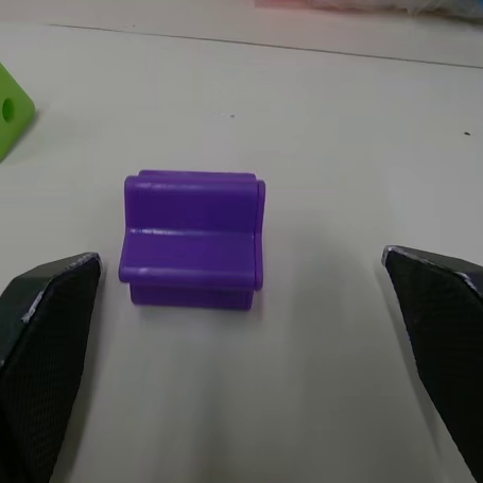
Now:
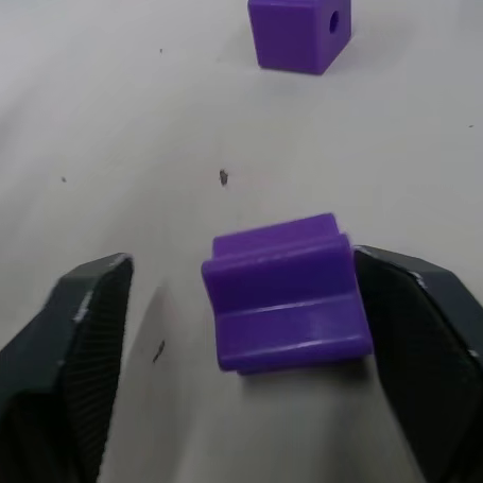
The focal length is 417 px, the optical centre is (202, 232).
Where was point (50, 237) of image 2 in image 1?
out of view
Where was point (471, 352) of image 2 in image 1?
on the gripper
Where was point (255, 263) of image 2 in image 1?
moved
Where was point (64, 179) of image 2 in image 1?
out of view
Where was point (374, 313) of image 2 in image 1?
on the gripper
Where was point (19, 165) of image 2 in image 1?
out of view
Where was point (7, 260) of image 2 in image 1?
out of view
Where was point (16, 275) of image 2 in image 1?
out of view
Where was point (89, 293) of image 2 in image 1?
on the gripper
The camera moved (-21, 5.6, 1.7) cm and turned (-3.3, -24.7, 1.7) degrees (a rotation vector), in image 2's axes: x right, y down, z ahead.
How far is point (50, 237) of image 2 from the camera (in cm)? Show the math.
In image 1: out of view, so can't triangulate
Depth by eye ≈ 15.2 cm
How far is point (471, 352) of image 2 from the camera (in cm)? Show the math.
In image 1: it moves with the camera, so can't triangulate
Depth by eye ≈ 6.0 cm
